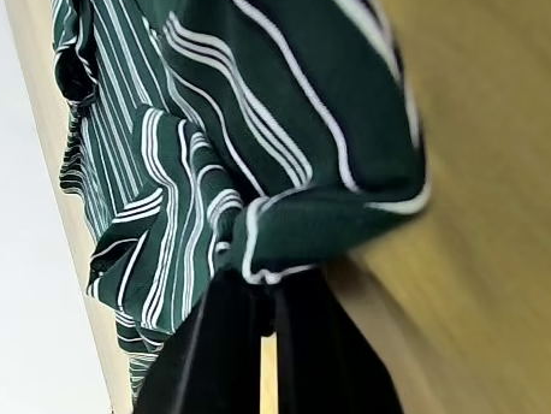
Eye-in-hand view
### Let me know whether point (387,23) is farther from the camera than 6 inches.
nope

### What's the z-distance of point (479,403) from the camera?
approx. 7.6 centimeters

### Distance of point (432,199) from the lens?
approx. 7.4 centimeters

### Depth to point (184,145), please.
approx. 14.1 centimeters

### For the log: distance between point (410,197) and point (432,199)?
approx. 0.5 centimeters

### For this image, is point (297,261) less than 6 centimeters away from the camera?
nope

